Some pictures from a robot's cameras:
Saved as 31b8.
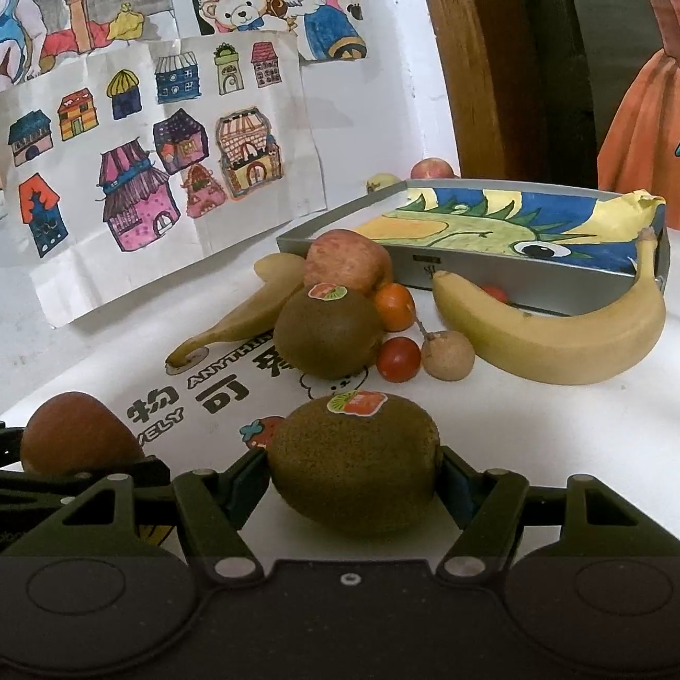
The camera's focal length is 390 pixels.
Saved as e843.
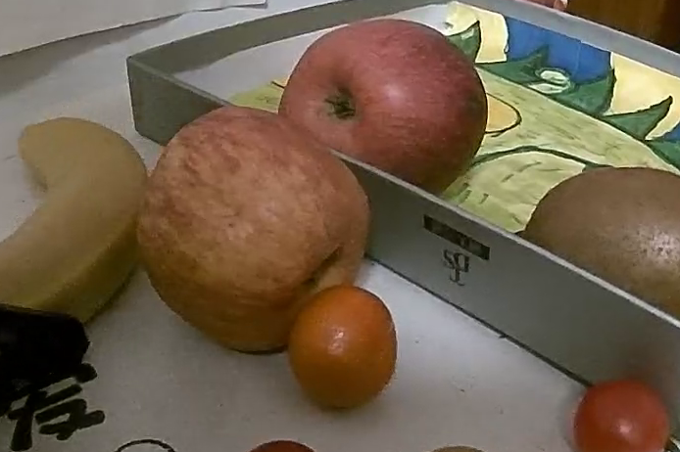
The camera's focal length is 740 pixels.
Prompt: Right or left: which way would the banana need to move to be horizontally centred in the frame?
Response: Right

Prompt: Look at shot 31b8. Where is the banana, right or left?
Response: Right

